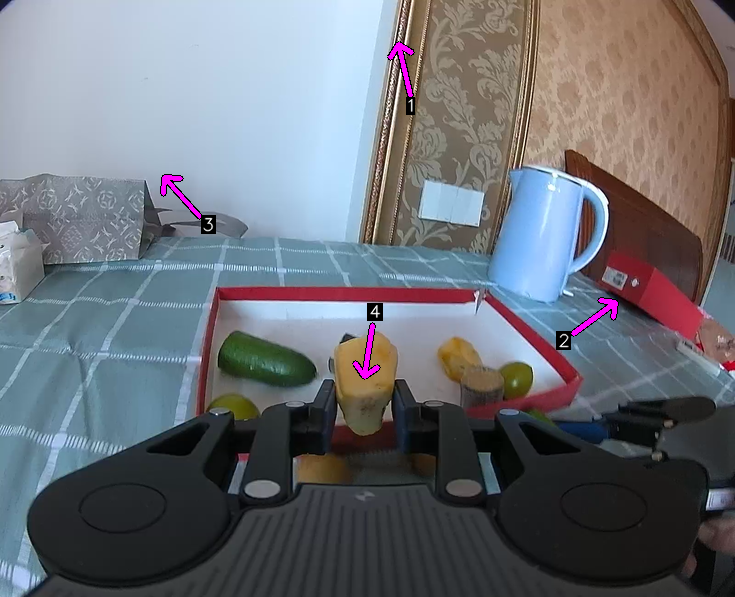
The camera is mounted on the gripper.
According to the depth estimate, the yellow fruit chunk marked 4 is 5.4 inches from the camera.
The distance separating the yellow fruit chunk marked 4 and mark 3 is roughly 28.9 inches.
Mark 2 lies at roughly 25.4 inches from the camera.
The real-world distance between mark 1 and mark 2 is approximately 29.6 inches.
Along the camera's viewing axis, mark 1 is 22.3 inches out.
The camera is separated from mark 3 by 24.9 inches.
